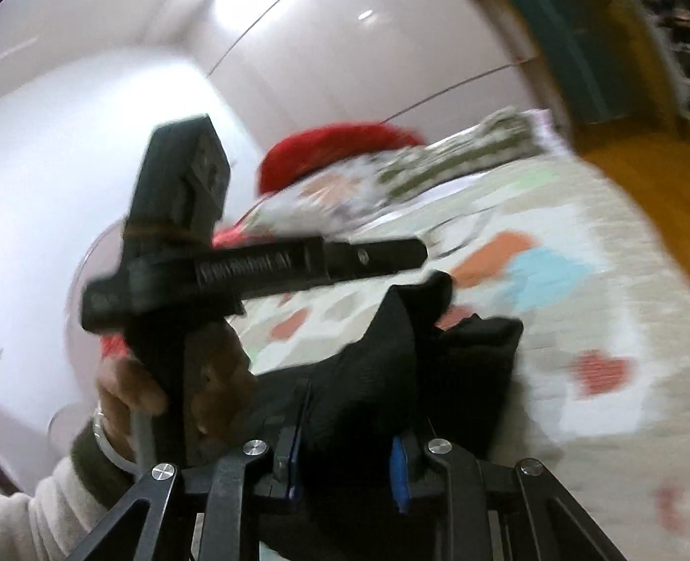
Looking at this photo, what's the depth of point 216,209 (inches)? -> 7.1 in.
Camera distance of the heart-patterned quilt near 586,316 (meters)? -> 0.192 m.
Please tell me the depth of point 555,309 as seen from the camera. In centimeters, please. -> 21.9 cm.
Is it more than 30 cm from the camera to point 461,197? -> Yes.
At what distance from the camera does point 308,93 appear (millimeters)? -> 2021 mm.
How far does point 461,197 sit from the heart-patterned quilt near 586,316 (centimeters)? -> 40.4 cm.
